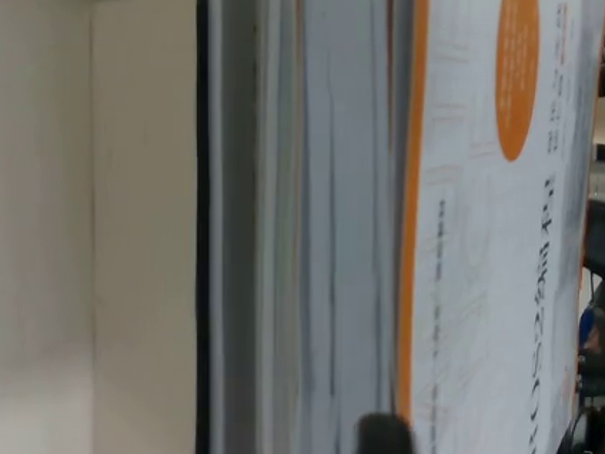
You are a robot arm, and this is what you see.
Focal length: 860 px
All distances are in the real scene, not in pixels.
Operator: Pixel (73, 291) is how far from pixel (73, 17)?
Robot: 7.6 cm
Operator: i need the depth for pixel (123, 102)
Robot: 24.3 cm
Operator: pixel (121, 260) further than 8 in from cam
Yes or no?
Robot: yes
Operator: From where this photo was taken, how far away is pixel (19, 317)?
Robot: 22.4 cm
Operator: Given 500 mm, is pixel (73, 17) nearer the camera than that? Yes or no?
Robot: yes
